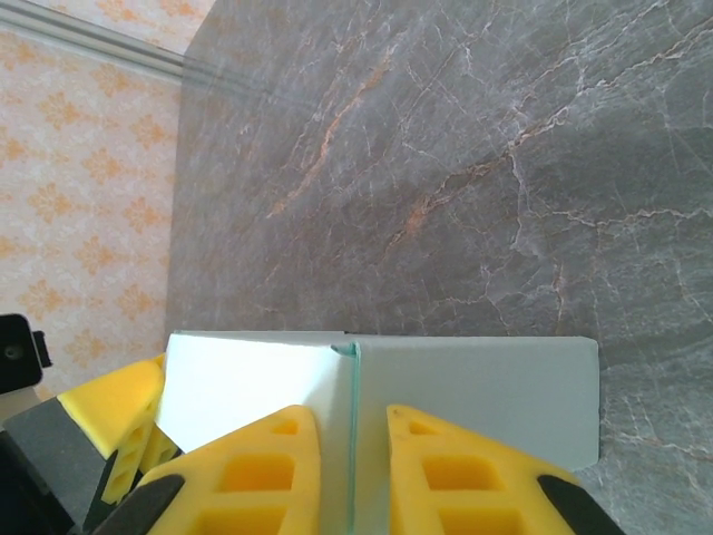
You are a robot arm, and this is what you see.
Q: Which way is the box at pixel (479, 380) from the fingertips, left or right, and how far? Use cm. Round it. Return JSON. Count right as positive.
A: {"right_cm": 3}
